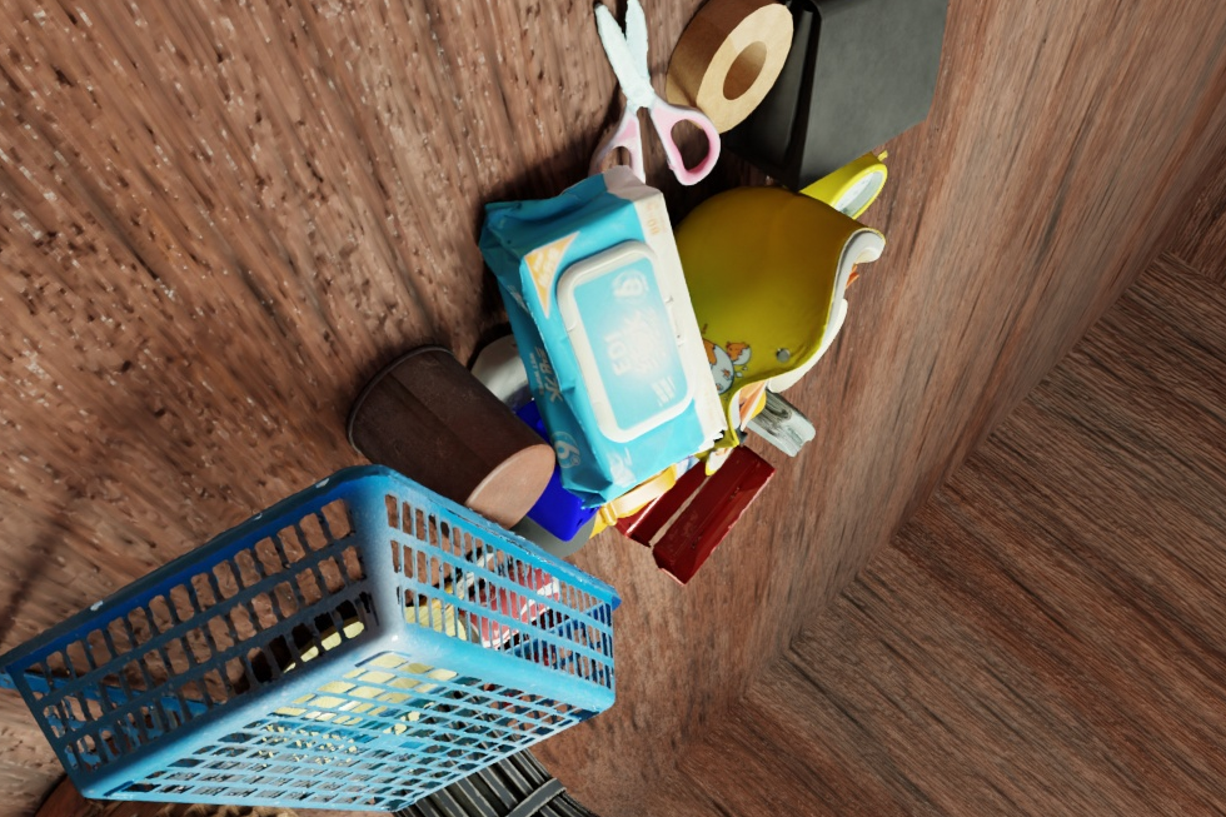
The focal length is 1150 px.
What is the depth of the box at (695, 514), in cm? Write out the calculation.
Opposite edges: (757, 454), (655, 563)
Real size ≈ 15.6 cm
Size in the image = √((757 - 655)² + (563 - 454)²) = 149 px
Depth = focal length × real size / size in the image = 1150 × 15.6 / 149 = 120.4 cm
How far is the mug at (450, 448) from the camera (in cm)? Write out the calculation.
Opposite edges: (375, 375), (525, 514)
Real size ≈ 13.4 cm
Size in the image = √((525 - 375)² + (514 - 375)²) = 205 px
Depth = focal length × real size / size in the image = 1150 × 13.4 / 205 = 75.2 cm
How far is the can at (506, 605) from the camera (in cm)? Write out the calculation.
Opposite edges: (475, 636), (550, 574)
Real size ≈ 9.2 cm
Size in the image = √((550 - 475)² + (636 - 574)²) = 97 px
Depth = focal length × real size / size in the image = 1150 × 9.2 / 97 = 109.1 cm
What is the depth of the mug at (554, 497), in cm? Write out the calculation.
Opposite edges: (518, 415), (589, 539)
Real size ≈ 11.3 cm
Size in the image = √((589 - 518)² + (539 - 415)²) = 143 px
Depth = focal length × real size / size in the image = 1150 × 11.3 / 143 = 90.9 cm
